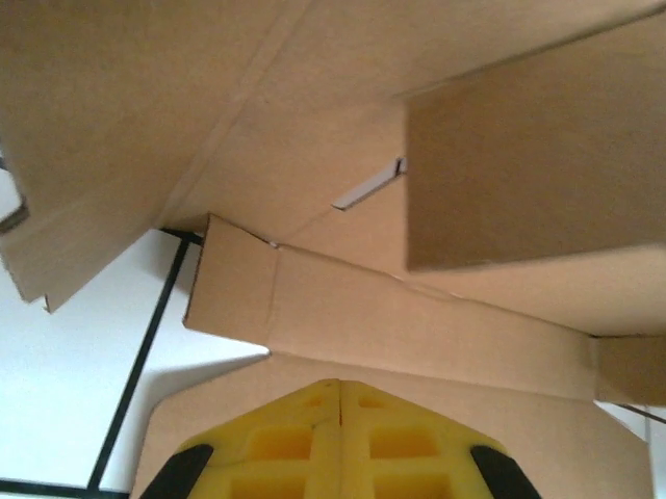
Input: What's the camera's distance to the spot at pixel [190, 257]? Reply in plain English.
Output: The spot at pixel [190, 257] appears at a camera distance of 17.6 cm.
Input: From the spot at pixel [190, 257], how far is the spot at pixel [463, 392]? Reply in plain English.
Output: The distance from the spot at pixel [190, 257] to the spot at pixel [463, 392] is 17.4 cm.
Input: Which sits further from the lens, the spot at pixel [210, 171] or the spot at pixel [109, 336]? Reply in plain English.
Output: Given the spot at pixel [109, 336] and the spot at pixel [210, 171], the farther one from the lens is the spot at pixel [109, 336].
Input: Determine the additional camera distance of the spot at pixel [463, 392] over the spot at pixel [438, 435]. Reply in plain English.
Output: How much farther the spot at pixel [463, 392] is than the spot at pixel [438, 435] from the camera: 17.5 cm.
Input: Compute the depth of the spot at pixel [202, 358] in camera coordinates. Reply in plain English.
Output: The spot at pixel [202, 358] has a depth from the camera of 17.1 cm.
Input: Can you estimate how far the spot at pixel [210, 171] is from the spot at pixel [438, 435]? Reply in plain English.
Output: Between the spot at pixel [438, 435] and the spot at pixel [210, 171], the distance is 10.1 cm.
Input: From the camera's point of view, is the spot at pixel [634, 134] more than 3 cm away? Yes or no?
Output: Yes.
